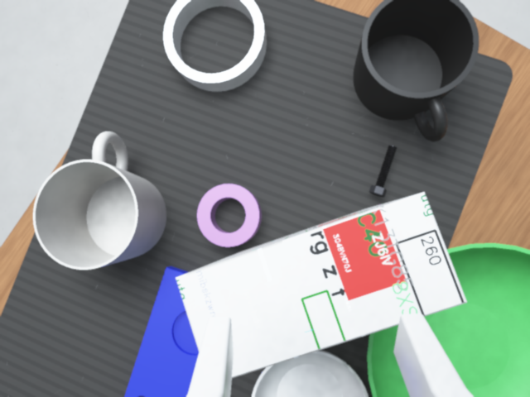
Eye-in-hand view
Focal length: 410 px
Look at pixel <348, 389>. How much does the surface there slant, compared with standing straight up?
52 deg.
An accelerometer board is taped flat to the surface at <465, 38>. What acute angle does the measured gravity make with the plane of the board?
0 deg.
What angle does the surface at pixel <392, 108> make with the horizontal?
89 deg.
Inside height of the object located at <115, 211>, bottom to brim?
7.1 centimeters.
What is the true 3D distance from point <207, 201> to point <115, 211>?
9.5 centimeters.
